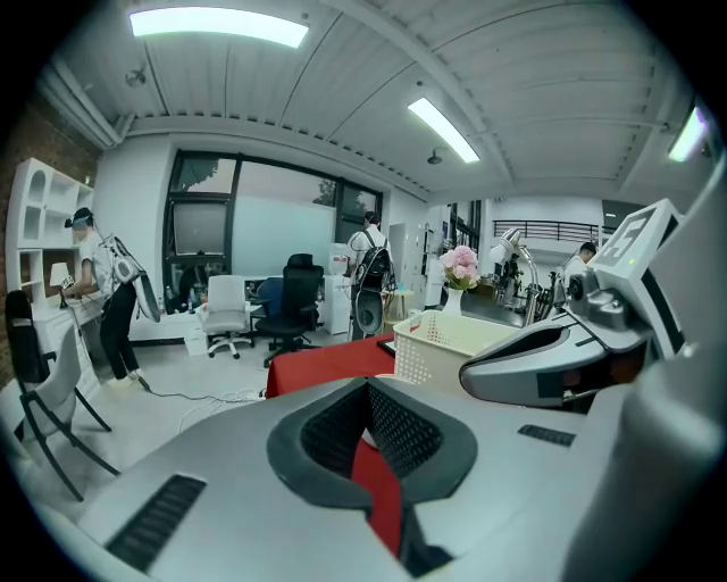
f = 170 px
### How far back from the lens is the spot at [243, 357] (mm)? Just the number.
1581

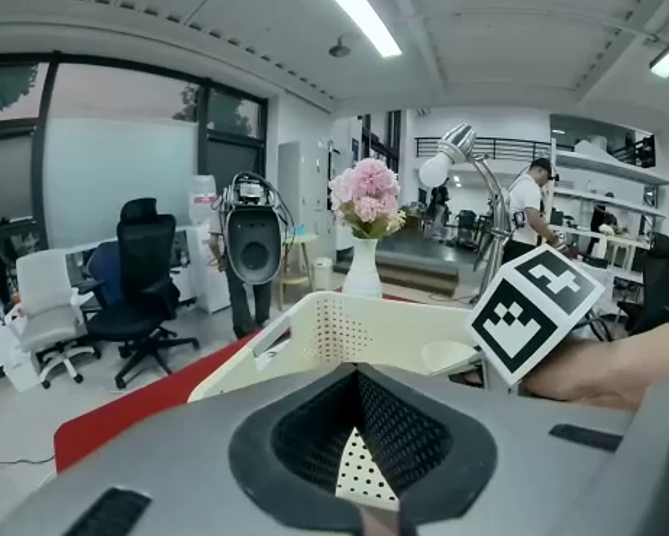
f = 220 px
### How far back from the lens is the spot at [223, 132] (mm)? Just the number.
2282

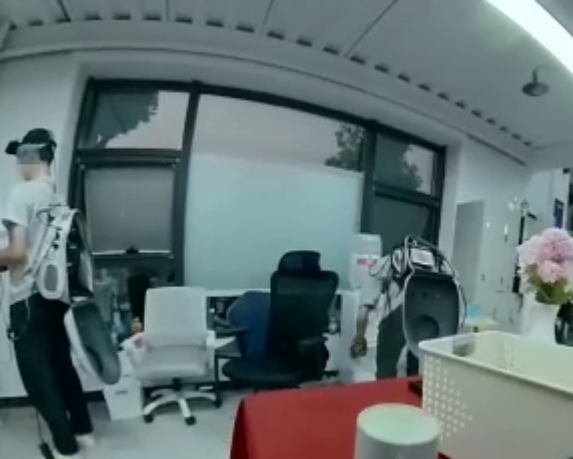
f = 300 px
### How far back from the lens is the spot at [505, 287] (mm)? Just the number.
2577

